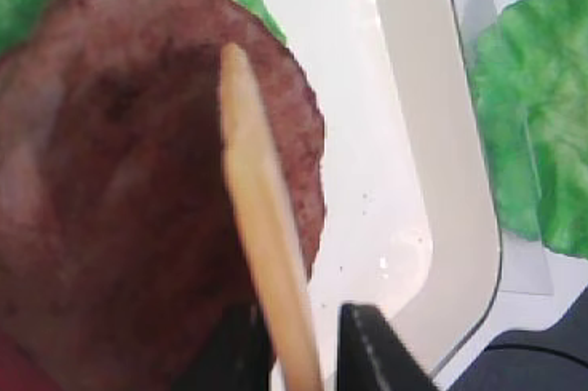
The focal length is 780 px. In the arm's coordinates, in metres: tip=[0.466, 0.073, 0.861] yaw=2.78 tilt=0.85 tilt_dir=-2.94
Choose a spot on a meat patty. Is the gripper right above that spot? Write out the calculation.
Meat patty: at (131, 240)
Going straight down, the gripper lands at: (159, 309)
Gap right in the picture ~ -0.006 m
Gap up in the picture ~ 0.013 m
Picture right, in the arm's axes = (cos(yaw), sin(yaw)) = (cos(2.78), sin(2.78)) = (-0.935, 0.354)
Picture up, in the arm's axes = (-sin(yaw), cos(yaw)) = (-0.354, -0.935)
Move = gap right * picture right + gap up * picture up = -0.006 * (-0.935, 0.354) + 0.013 * (-0.354, -0.935) = (0.001, -0.014) m
Goal = tip + move = (0.466, 0.073) + (0.001, -0.014) = (0.467, 0.059) m
Length of the move = sqrt(0.001**2 + (-0.014)**2) = 0.014 m
Lined up (within 0.02 m)? 0.014 < 0.02, so yes
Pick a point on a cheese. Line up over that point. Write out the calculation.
Cheese: at (269, 270)
Going straight down, the gripper lands at: (159, 309)
Gap right in the picture ~ -0.014 m (measured parallel to the ground, though from here the point appears right of the landing spot)
Gap up in the picture ~ 0.012 m
Picture right, in the arm's axes = (cos(yaw), sin(yaw)) = (cos(2.78), sin(2.78)) = (-0.935, 0.354)
Picture up, in the arm's axes = (-sin(yaw), cos(yaw)) = (-0.354, -0.935)
Move = gap right * picture right + gap up * picture up = -0.014 * (-0.935, 0.354) + 0.012 * (-0.354, -0.935) = (0.009, -0.016) m
Goal = tip + move = (0.466, 0.073) + (0.009, -0.016) = (0.475, 0.057) m
Length of the move = sqrt(0.009**2 + (-0.016)**2) = 0.018 m
Already lined up (within 0.02 m)? 0.018 < 0.02, so yes
